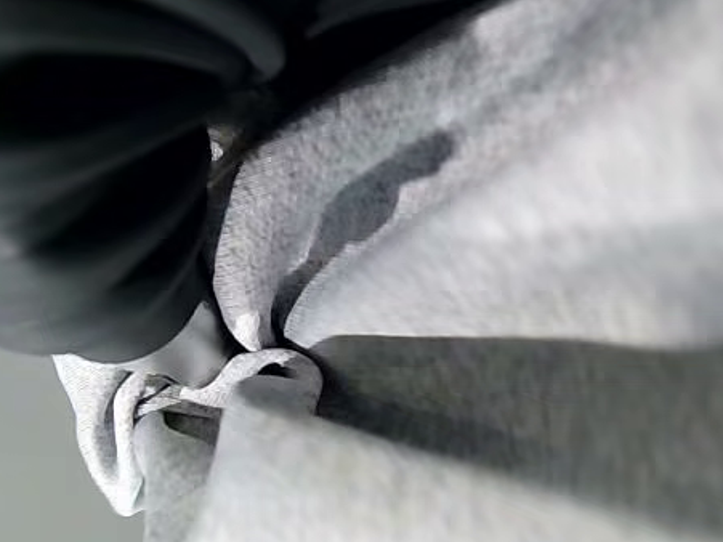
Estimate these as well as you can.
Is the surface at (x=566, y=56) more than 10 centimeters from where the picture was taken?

no

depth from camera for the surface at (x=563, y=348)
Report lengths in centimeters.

about 7.7 centimeters

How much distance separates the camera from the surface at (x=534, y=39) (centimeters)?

about 7.7 centimeters

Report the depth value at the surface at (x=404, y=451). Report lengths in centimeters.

about 7.3 centimeters

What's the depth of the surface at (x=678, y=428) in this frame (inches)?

about 2.5 inches

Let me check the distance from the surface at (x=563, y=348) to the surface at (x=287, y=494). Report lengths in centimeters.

about 4.6 centimeters

